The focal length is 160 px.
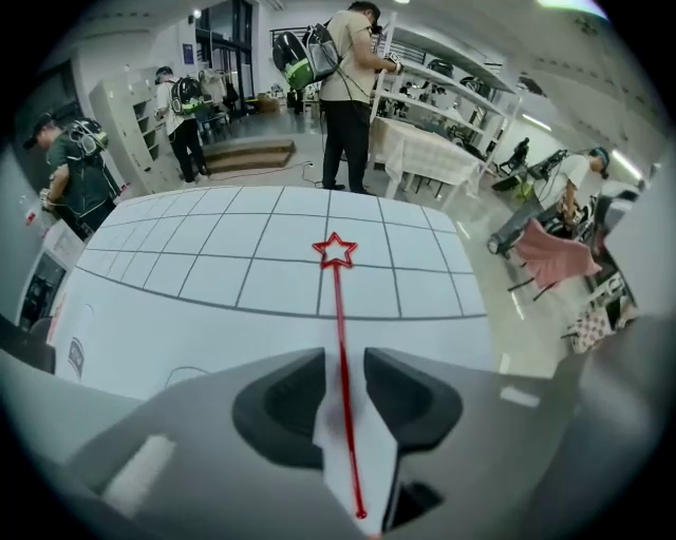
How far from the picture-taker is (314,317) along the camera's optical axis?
4.89 inches

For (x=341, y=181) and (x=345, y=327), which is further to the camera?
(x=341, y=181)

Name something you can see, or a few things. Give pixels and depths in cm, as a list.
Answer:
- red star stick (340, 348): 11.2 cm

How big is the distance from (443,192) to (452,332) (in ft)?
8.419

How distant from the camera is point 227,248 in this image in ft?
0.493

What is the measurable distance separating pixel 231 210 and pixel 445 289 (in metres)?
0.275

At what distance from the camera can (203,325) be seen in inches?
4.26

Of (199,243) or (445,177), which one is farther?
(445,177)

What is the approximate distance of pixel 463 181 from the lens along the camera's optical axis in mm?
893

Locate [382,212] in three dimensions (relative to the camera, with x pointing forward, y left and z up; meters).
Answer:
(0.202, -0.054, 0.077)

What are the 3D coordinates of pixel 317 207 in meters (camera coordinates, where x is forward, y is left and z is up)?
(0.195, 0.032, 0.081)

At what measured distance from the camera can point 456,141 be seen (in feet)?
6.776

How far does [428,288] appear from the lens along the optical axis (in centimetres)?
14.8

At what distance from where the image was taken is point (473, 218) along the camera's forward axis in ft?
5.874

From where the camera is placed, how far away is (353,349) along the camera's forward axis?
0.367ft

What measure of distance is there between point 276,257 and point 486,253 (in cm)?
217.1

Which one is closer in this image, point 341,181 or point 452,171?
point 452,171
